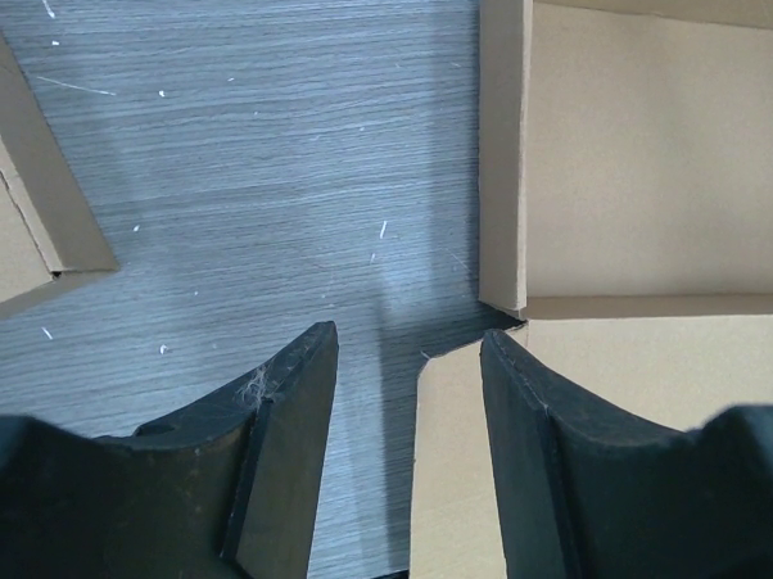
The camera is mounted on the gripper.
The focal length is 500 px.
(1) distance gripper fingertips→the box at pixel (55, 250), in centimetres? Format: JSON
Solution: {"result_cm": 15.4}
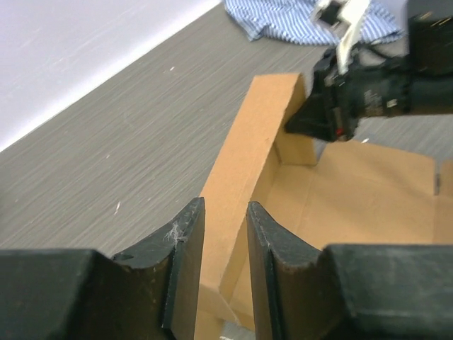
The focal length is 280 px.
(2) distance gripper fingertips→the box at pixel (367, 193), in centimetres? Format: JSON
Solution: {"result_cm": 36.3}
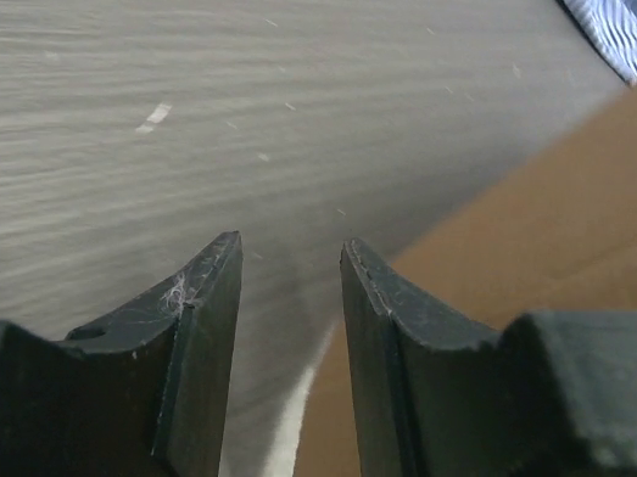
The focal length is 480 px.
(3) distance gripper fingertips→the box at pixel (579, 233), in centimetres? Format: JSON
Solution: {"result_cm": 8.7}
